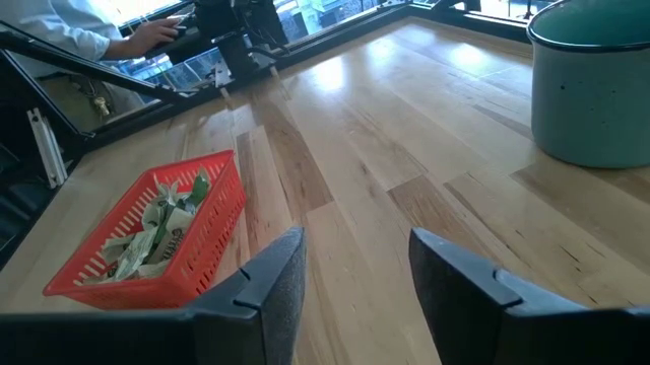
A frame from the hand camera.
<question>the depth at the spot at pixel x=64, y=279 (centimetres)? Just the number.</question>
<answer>25.5</answer>
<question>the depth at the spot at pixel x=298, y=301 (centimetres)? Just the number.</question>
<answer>9.2</answer>
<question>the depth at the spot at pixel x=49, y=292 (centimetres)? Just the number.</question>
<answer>24.1</answer>
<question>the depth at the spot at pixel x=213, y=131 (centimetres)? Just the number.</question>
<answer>53.2</answer>
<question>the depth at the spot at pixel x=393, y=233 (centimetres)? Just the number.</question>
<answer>25.9</answer>
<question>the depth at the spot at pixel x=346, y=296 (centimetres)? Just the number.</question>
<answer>22.8</answer>
